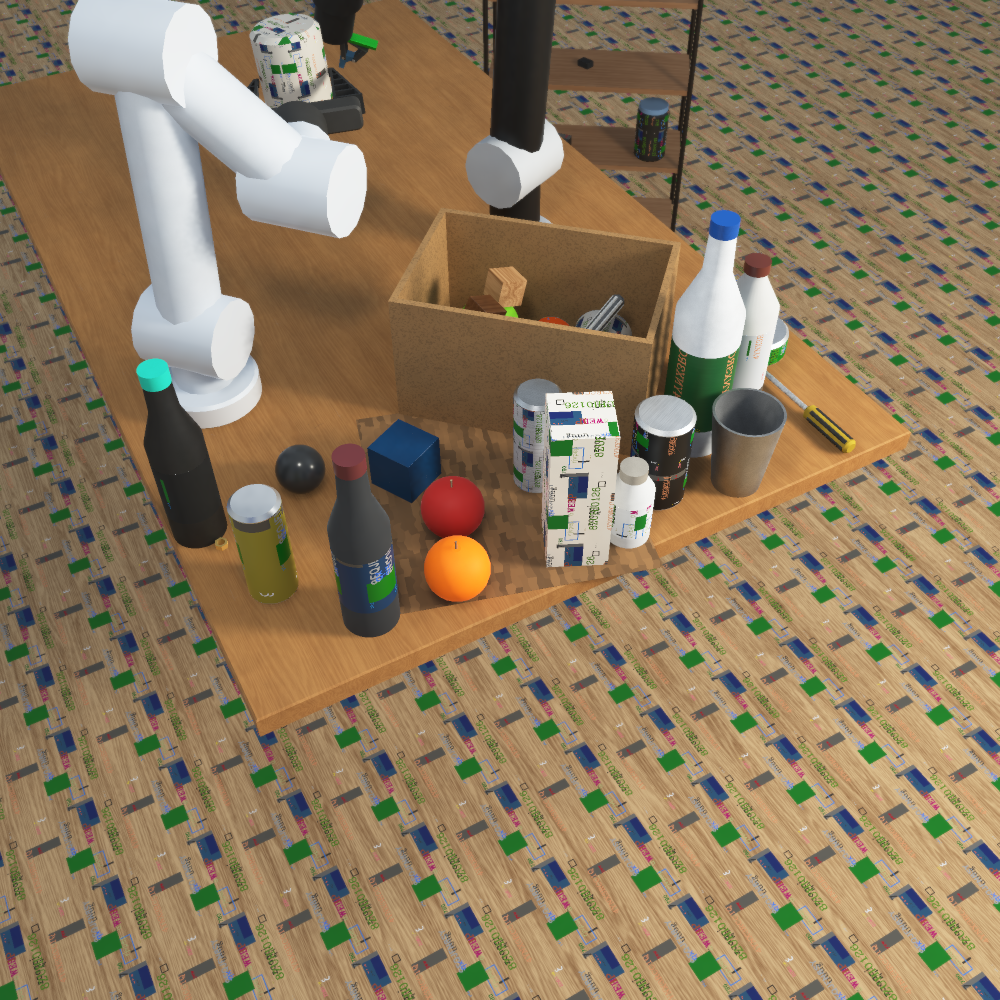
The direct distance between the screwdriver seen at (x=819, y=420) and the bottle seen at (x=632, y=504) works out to 1 ft.
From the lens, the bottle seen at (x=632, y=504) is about 4 ft away.
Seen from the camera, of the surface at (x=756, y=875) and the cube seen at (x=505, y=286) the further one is the surface at (x=756, y=875).
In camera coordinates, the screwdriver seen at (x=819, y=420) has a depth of 4 ft.
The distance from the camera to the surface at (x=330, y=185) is 4 ft.
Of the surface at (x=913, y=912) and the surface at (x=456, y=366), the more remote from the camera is the surface at (x=913, y=912).
